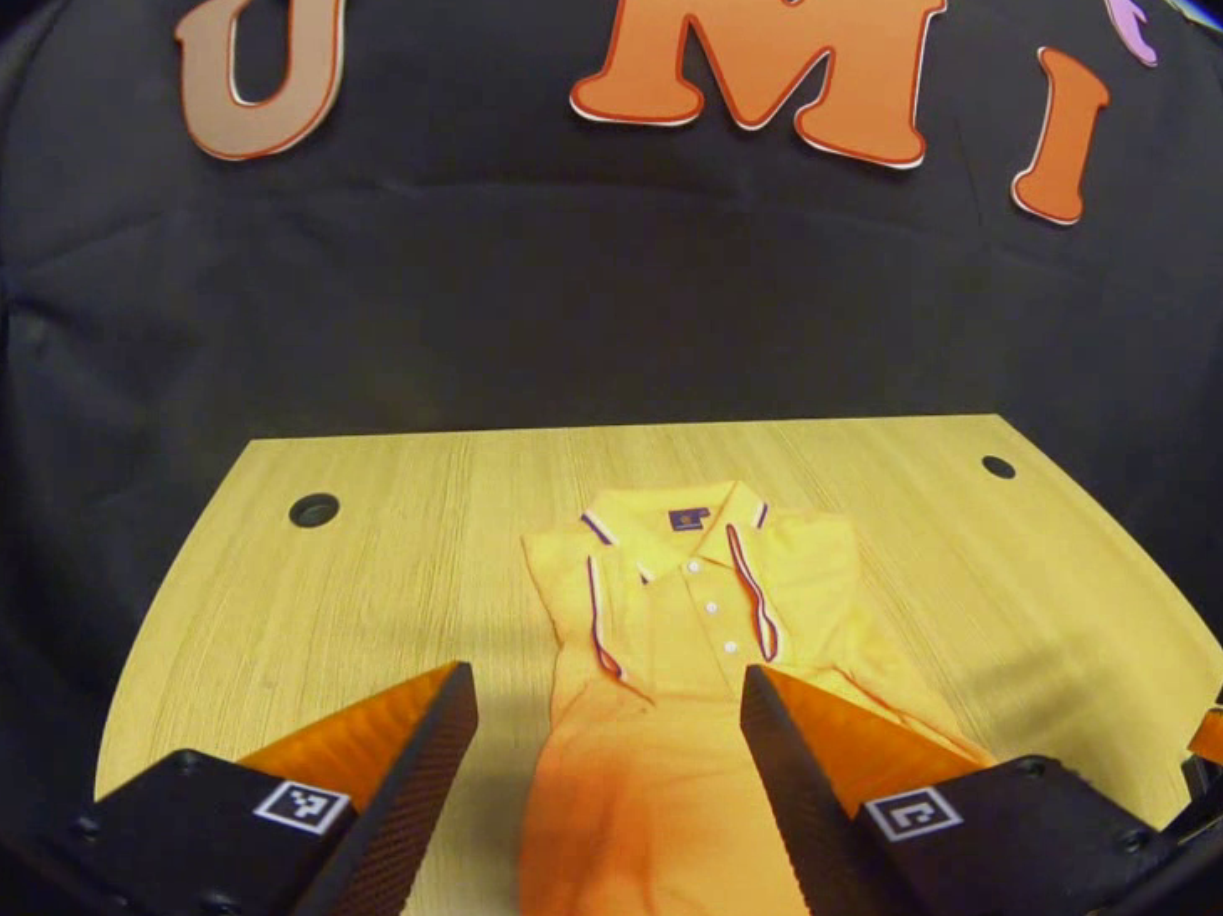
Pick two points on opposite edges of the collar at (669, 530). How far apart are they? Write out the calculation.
Physical size ≈ 15.8 cm
Edges: (598, 536), (762, 524)
Apparent size = sqrt((762 - 598)^2 + (536 - 524)^2) = 164 px
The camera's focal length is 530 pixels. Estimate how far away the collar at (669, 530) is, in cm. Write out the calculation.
Depth = focal length * physical size / apparent size = 530 * 15.8 / 164 = 51.1 cm
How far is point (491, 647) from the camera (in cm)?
37.7
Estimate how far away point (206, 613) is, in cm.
36.1
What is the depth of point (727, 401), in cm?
65.6
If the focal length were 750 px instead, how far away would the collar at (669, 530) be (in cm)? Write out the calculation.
Depth = focal length * physical size / apparent size = 750 * 15.8 / 164 = 72.3 cm
